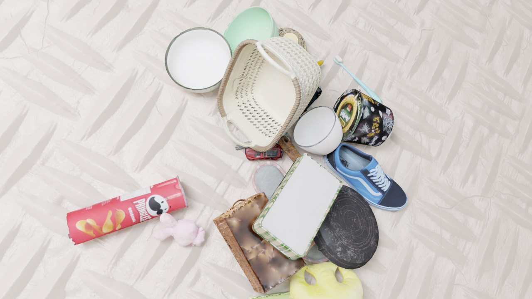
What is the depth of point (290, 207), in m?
0.855
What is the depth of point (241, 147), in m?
0.921
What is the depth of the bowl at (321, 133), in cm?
89.9
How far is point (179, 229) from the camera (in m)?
0.787
